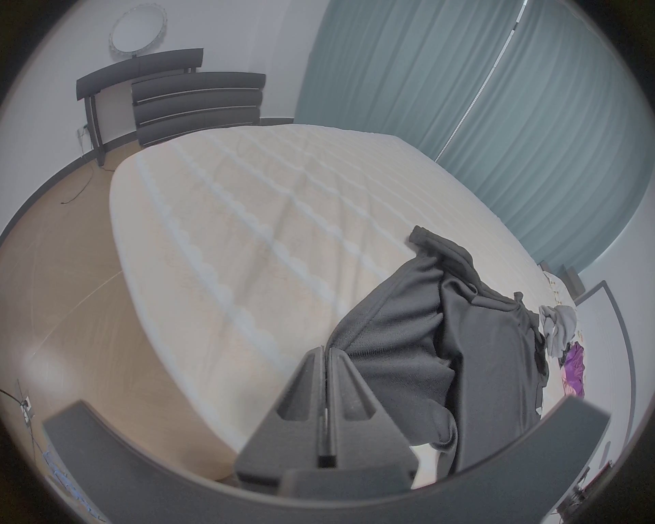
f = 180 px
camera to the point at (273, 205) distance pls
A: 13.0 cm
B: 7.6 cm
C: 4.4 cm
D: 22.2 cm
D

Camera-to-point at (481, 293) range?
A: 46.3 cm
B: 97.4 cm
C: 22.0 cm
C

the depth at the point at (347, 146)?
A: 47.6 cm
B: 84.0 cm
A

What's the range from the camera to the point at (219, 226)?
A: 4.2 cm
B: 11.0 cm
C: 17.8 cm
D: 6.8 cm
C

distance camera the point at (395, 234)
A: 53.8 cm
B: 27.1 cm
B

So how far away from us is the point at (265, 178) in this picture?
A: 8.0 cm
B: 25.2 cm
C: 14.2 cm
B

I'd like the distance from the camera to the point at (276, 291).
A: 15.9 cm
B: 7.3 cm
A

